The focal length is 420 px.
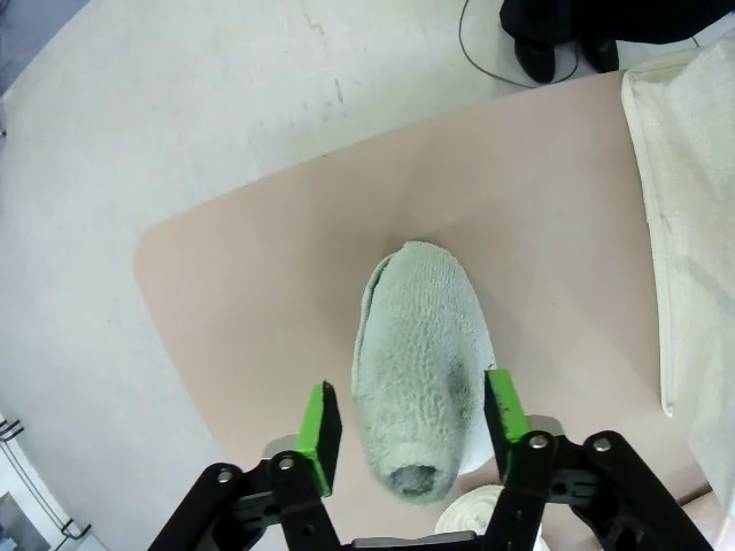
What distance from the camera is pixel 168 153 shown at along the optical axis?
1260 millimetres

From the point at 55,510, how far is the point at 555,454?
4.15 meters

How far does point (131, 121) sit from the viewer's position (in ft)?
4.12

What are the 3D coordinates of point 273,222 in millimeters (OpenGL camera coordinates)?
(-67, 43, -302)

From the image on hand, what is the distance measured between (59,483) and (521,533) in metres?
3.78

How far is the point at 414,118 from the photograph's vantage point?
1.07 m

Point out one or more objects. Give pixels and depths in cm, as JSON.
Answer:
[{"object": "cone", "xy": [419, 367], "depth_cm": 13.5}]

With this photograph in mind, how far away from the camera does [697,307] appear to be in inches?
7.58

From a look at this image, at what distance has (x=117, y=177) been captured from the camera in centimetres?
133.8

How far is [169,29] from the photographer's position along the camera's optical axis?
44.06 inches

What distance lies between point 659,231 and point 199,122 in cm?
130.4

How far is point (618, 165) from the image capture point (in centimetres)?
23.5

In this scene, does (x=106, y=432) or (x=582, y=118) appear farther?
(x=106, y=432)

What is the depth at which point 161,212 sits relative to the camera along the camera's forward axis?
1339 millimetres

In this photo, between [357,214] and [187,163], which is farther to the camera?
[187,163]

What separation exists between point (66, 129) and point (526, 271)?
1.83m

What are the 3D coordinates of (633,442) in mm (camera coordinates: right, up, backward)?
(238, -144, -295)

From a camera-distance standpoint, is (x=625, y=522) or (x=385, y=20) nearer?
(x=625, y=522)
